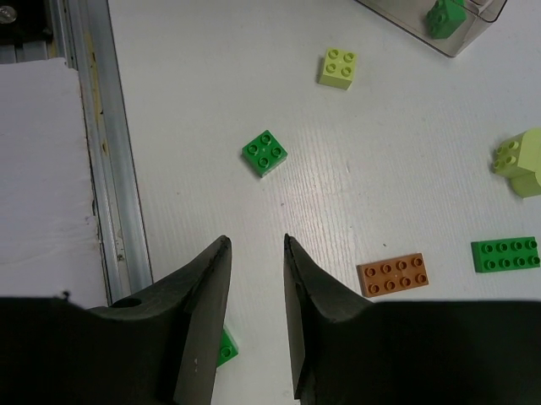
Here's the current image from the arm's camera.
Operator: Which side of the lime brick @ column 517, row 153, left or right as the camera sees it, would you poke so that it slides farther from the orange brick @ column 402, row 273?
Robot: left
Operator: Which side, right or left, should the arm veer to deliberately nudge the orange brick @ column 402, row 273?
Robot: right
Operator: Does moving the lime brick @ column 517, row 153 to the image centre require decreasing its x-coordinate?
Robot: yes
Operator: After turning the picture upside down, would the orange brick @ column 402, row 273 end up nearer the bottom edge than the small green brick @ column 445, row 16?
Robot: no
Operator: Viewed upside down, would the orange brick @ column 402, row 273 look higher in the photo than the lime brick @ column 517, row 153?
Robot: yes
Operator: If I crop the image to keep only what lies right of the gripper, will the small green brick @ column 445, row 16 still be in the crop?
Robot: yes
